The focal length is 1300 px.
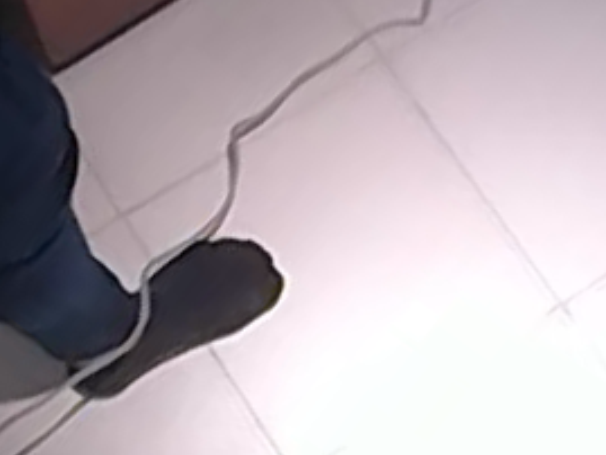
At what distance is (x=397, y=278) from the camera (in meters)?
1.232

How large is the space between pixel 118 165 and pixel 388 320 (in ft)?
0.966

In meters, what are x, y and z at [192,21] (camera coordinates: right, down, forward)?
(-0.107, -0.198, 1.282)

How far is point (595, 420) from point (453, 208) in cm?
24.3

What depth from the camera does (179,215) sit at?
48.52 inches

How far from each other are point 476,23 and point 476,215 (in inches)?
8.44

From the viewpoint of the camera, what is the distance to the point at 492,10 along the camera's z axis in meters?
1.350

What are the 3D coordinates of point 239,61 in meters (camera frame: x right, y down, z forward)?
(-0.061, -0.159, 1.277)

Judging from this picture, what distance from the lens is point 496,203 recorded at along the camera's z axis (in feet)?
4.165

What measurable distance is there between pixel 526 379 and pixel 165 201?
377 millimetres

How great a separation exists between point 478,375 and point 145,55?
17.32 inches

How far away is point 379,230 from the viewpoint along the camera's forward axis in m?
1.246

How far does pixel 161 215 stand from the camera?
1231 mm

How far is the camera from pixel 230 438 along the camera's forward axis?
3.879 ft

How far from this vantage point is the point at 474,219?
125.7 cm

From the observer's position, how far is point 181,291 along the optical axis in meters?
1.217

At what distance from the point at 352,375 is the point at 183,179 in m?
0.246

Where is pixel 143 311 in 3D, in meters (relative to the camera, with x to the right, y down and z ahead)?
(-0.137, 0.073, 1.113)
